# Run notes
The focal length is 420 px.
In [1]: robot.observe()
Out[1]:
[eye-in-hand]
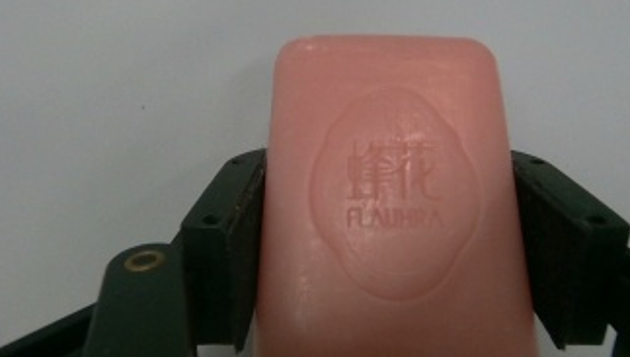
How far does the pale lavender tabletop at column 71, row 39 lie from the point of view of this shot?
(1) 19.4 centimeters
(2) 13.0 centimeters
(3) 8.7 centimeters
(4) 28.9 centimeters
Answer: (2) 13.0 centimeters
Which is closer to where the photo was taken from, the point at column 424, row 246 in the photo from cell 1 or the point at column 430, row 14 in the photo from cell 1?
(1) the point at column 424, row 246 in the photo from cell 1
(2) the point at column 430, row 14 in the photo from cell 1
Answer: (1) the point at column 424, row 246 in the photo from cell 1
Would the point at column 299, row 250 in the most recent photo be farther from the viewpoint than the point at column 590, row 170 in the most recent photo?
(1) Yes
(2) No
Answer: (2) No
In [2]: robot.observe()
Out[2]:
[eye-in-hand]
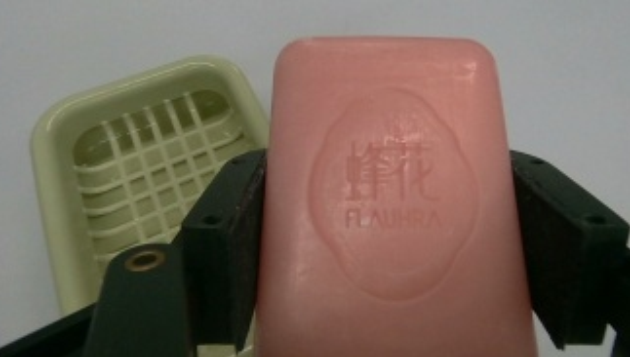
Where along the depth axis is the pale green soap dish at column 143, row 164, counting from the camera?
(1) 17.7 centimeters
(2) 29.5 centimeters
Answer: (1) 17.7 centimeters
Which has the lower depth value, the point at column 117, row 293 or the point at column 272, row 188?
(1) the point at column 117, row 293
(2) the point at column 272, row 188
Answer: (1) the point at column 117, row 293
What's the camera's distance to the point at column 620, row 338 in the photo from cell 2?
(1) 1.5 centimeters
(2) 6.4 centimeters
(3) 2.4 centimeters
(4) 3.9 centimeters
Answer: (2) 6.4 centimeters
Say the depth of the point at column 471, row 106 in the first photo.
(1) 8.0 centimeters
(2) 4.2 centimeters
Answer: (1) 8.0 centimeters
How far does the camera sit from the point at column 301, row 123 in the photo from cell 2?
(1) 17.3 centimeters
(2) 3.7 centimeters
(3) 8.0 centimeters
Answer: (3) 8.0 centimeters
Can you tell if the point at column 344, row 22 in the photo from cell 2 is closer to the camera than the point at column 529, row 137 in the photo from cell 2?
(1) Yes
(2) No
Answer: (2) No
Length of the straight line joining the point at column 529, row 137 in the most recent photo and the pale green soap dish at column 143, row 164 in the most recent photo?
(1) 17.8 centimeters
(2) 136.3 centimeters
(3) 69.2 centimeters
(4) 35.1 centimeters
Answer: (1) 17.8 centimeters
